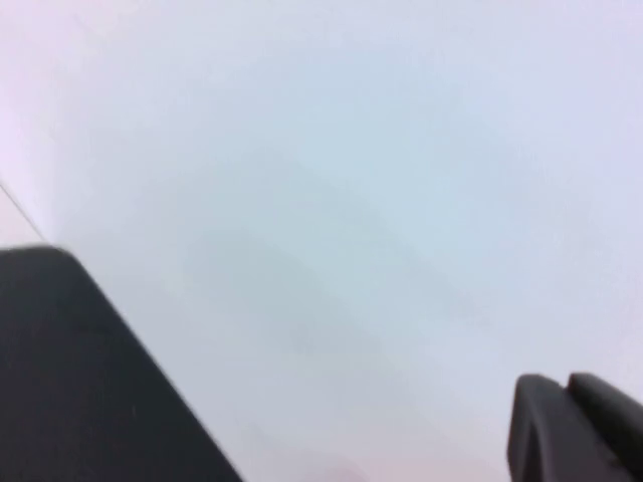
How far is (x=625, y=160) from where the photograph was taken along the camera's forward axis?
321mm

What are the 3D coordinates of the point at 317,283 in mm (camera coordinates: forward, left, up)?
(463, 1, -22)

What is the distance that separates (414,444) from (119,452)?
0.778 feet

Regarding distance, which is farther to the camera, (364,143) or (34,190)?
(34,190)

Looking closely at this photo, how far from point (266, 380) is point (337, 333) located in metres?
0.093

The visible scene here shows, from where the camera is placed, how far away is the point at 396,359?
434 millimetres

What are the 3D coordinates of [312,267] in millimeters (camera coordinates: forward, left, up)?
(462, 5, -10)

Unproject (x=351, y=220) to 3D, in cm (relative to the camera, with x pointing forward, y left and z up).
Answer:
(43.1, -2.2, 2.4)

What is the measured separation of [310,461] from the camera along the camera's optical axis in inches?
19.83

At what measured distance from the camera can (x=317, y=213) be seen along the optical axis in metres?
0.447

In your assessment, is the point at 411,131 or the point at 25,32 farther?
the point at 25,32

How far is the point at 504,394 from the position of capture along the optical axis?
15.36 inches

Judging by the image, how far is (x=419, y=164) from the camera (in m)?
0.388

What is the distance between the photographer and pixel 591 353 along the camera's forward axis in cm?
35.3

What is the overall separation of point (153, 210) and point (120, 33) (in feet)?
0.505

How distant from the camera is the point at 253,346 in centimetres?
52.0

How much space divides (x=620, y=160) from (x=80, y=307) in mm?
497

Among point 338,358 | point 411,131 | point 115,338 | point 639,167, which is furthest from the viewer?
point 115,338

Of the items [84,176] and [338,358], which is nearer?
[338,358]

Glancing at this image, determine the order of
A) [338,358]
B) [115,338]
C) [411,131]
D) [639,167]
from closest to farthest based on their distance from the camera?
[639,167] → [411,131] → [338,358] → [115,338]

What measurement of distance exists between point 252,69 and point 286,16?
48 millimetres

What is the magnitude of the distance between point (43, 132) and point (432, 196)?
16.80 inches

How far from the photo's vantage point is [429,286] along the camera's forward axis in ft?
1.330
